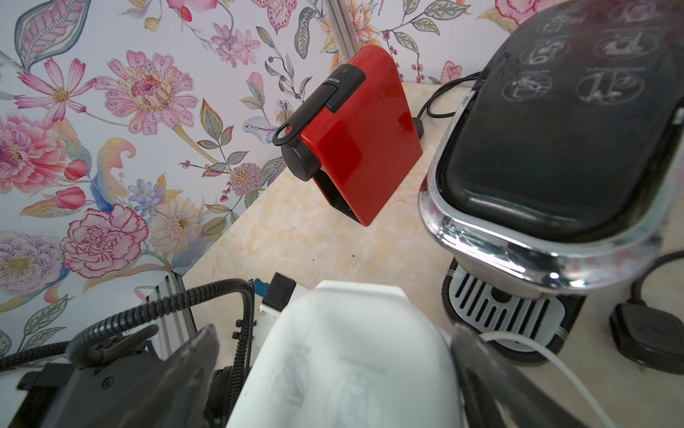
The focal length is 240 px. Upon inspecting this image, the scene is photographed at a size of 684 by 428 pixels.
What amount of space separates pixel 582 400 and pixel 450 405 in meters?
0.25

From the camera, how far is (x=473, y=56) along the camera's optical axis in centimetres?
48.0

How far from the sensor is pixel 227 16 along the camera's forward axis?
501mm

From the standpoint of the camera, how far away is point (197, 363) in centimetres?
8.2

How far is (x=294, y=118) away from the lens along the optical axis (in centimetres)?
30.9

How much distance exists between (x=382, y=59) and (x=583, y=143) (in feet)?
0.94

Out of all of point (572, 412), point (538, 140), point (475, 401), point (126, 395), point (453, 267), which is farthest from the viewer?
point (453, 267)

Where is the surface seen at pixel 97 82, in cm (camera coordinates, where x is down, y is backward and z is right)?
(-19.9, -41.6, -41.5)

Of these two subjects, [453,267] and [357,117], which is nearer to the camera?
[453,267]

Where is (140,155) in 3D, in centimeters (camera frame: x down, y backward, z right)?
(-9.5, -49.1, -39.9)

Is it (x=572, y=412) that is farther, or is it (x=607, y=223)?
(x=572, y=412)

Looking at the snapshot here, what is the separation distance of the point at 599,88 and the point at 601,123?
20mm

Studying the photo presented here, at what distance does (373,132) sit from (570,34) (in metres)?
0.24

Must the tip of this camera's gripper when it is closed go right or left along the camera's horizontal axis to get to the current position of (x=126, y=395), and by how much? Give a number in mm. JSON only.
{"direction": "left", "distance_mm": 54}

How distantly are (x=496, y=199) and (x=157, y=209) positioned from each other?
2.127 ft

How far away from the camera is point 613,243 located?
8.5 cm

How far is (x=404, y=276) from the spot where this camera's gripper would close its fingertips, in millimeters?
270

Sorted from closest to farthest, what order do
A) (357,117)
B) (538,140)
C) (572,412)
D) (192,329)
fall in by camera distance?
(538,140) → (572,412) → (357,117) → (192,329)

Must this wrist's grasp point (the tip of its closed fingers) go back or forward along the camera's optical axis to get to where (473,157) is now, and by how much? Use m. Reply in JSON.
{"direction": "forward", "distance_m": 0.032}

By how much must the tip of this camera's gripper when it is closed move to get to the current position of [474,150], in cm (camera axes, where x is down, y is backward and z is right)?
(-7.8, -3.3, 7.5)

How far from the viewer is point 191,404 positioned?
80mm

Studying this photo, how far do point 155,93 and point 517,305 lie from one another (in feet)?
2.17

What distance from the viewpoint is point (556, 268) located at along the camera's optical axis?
92 millimetres

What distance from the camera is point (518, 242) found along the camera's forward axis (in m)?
0.10

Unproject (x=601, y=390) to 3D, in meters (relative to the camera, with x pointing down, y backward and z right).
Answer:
(0.155, -0.214, 0.239)

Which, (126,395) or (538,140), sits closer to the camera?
(126,395)

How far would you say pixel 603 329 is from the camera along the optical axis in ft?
0.77
